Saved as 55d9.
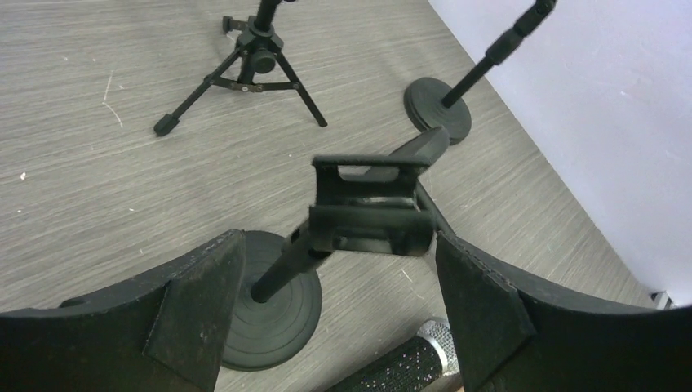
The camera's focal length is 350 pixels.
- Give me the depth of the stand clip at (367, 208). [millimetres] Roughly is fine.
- Around 138 mm
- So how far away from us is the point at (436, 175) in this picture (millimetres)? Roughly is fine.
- Around 453 mm
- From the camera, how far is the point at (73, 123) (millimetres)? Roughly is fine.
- Around 291 mm
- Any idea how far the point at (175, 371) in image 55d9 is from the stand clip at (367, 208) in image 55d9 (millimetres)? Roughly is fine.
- Around 82 mm
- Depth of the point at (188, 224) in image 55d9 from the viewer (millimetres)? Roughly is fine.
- Around 297 mm
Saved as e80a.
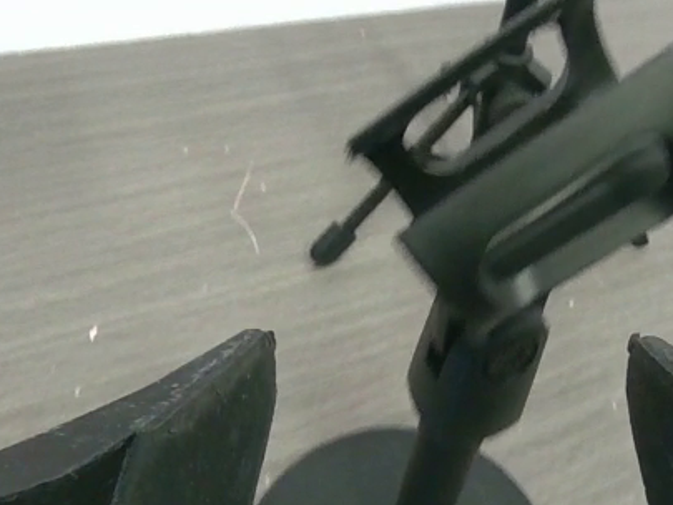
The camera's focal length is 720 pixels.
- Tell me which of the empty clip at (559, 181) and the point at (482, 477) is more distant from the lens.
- The point at (482, 477)
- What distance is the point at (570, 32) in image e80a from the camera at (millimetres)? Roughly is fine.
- Around 109 mm
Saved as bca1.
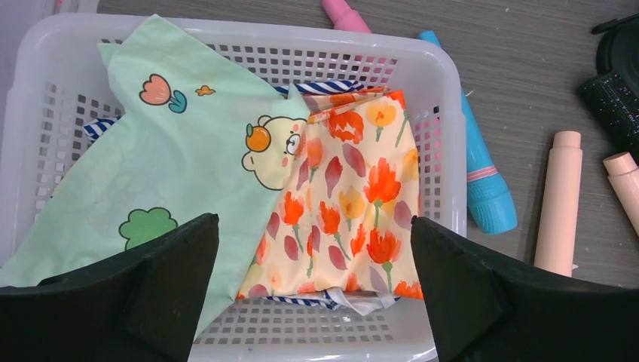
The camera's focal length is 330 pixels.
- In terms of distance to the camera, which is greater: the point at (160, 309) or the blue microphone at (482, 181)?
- The blue microphone at (482, 181)
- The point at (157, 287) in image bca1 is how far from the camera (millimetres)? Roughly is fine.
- Around 93 mm
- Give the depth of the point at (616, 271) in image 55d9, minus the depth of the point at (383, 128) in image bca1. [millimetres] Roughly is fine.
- 249 mm
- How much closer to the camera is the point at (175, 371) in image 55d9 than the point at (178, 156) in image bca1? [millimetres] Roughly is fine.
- 194 mm
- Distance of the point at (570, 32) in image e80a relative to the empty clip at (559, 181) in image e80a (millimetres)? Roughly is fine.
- Around 32 mm
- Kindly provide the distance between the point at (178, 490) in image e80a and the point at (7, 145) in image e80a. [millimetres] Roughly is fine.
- Around 335 mm
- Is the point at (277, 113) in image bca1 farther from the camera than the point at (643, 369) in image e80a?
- Yes
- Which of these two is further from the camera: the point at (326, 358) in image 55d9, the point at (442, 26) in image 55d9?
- The point at (442, 26) in image 55d9
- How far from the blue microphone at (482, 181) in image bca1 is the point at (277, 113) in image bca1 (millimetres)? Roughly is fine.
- Around 222 mm
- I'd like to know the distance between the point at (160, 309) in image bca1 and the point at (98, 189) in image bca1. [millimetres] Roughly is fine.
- Around 227 mm
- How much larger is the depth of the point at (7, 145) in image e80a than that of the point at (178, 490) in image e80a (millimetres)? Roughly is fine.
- Around 292 mm
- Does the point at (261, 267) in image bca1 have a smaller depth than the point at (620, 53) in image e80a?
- Yes
